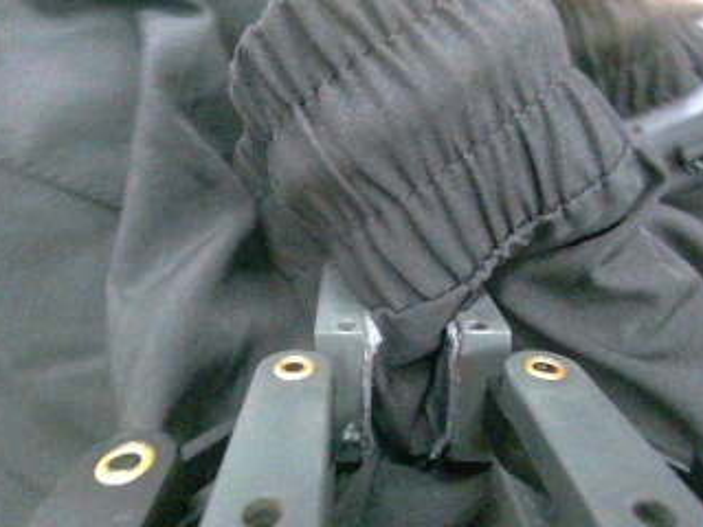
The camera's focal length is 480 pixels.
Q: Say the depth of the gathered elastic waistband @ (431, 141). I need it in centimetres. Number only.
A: 8.0
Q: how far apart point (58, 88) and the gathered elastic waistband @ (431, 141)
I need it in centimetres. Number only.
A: 12.7
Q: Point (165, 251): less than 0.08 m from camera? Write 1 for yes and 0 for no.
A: 0
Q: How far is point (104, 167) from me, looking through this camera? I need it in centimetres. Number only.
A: 13.4
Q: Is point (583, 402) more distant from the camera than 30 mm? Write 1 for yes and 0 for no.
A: 1
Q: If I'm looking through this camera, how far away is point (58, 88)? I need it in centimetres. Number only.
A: 14.5
